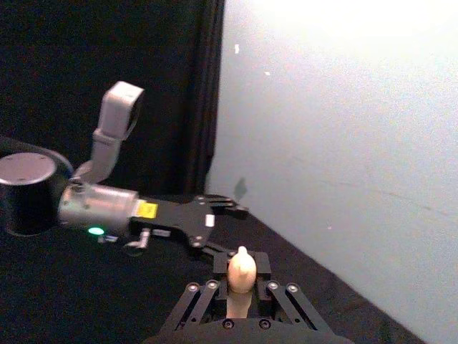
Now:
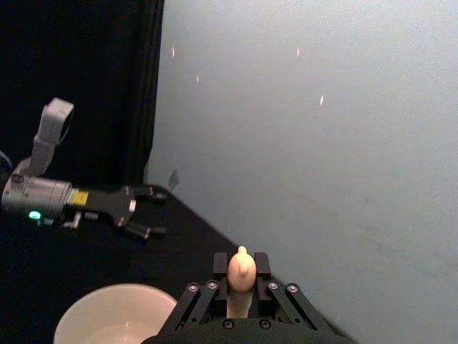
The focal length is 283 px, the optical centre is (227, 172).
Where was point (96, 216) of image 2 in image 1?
[167, 233]
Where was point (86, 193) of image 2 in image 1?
[154, 205]
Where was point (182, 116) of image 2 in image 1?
[249, 117]
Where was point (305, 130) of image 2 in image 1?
[430, 118]
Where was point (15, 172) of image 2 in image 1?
[74, 178]
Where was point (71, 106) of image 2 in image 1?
[139, 89]
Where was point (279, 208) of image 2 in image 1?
[390, 223]
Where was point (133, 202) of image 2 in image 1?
[210, 216]
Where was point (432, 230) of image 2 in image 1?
out of view
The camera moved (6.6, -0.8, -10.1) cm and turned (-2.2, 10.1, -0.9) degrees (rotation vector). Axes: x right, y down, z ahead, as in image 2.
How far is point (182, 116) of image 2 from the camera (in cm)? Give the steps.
Match in image 1: (249, 117)
Lens distortion: small
Without the rotation = (249, 117) rotated by (2.2, -10.1, 0.9) degrees = (200, 105)
Parallax in x = 200 - 182 = 18 px
Pixels from centre = 200 - 227 = -27 px
Depth = (focal length · move right - pixels from centre · move ahead) / parallax = (283 · 6.6 - (-27) · (-10.1)) / 18 = (1867.8 - 272.7) / 18 = 1595.1 / 18 = 88.6 cm
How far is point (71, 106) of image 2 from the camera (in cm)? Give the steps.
Match in image 1: (139, 89)
Lens distortion: small
Without the rotation = (139, 89) rotated by (2.2, -10.1, 0.9) degrees = (80, 68)
Parallax in y = 68 - 106 = -38 px
Pixels from centre = 68 - 172 = -104 px
Depth = (focal length · move down - pixels from centre · move ahead) / parallax = (283 · (-0.8) - (-104) · (-10.1)) / (-38) = (-226.4 - 1050.4) / (-38) = -1276.8 / (-38) = 33.6 cm
